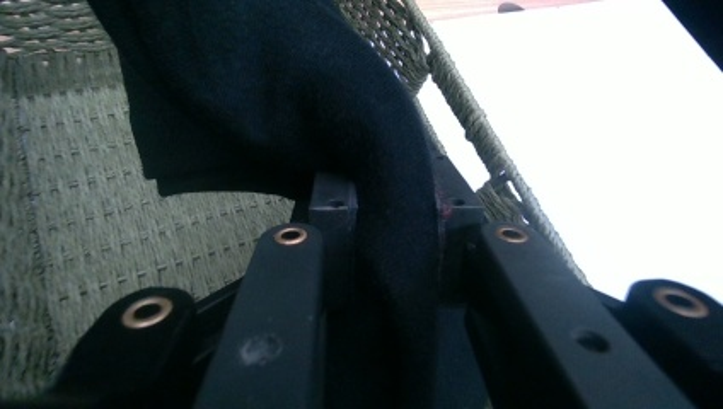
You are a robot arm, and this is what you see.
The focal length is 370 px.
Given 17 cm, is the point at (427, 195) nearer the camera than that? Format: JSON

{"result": true}

